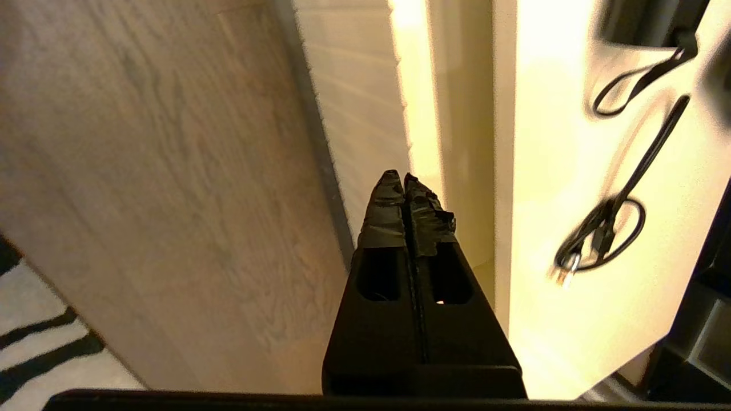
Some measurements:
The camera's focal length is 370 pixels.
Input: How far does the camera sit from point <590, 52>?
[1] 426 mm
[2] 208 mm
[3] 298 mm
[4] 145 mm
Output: 2
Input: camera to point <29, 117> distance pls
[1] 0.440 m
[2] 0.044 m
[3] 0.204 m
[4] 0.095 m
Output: 1
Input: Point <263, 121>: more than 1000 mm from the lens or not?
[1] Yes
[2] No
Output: 2
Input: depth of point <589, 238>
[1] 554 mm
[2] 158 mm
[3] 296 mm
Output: 3
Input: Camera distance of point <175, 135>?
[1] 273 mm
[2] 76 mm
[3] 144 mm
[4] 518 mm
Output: 4
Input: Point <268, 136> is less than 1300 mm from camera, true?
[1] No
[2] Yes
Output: 2
